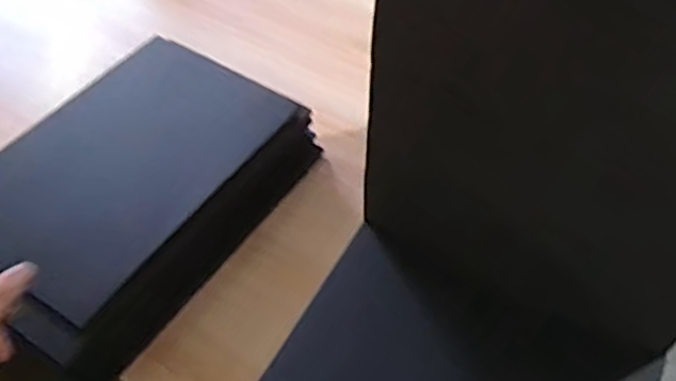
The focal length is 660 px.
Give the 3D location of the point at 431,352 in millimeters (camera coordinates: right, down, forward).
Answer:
(79, 134, 551)

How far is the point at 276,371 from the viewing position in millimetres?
566

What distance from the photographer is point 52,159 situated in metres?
0.669

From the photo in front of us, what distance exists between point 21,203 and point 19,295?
15.1cm

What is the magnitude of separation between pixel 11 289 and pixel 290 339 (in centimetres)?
21.7

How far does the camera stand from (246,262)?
67.8 centimetres

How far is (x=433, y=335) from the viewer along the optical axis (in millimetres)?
553

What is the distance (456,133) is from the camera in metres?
0.540

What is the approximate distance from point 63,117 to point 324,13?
0.352 meters

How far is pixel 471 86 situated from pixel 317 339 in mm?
249

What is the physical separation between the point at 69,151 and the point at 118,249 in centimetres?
12.3

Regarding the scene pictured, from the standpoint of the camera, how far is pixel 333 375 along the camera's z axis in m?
0.561

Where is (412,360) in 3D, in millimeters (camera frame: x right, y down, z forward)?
(63, 140, 554)

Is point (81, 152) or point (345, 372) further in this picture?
point (81, 152)

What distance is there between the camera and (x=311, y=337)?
1.877 ft

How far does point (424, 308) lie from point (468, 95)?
0.598ft

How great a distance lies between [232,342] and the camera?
25.13 inches

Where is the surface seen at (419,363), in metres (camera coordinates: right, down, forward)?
(0.069, 0.142, 0.552)

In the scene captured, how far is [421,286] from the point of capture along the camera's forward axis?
561 mm

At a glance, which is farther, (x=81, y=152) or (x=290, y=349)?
(x=81, y=152)
